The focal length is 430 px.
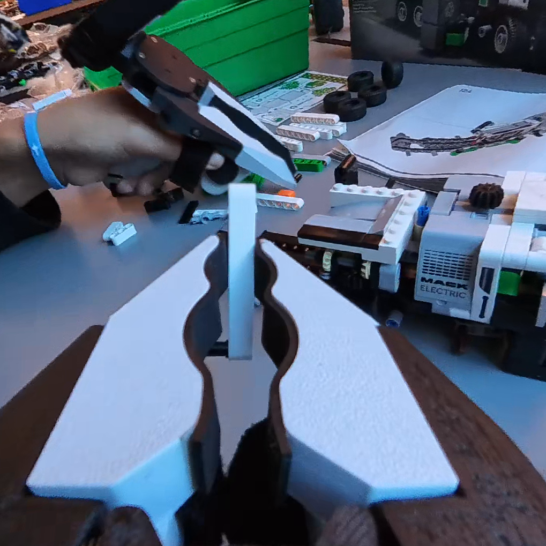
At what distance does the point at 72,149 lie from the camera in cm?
32.7

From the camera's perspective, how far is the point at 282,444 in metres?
0.07

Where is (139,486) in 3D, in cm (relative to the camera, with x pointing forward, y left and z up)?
(6.3, 2.0, -3.2)

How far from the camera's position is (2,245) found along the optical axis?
386 mm

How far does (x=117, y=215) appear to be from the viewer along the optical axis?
40.0 centimetres

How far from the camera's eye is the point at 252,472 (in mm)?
185

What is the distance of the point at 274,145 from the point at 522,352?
0.25 m

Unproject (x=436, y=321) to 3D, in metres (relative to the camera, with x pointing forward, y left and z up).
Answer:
(0.237, -0.087, -0.026)

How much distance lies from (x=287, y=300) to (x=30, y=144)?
31.4 cm

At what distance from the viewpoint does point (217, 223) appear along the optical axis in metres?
0.36

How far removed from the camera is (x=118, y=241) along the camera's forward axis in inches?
14.03

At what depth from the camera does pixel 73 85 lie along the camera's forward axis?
0.79 metres

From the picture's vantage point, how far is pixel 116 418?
0.236ft

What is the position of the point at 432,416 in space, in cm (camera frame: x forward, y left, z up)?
(7.6, -2.7, -2.5)
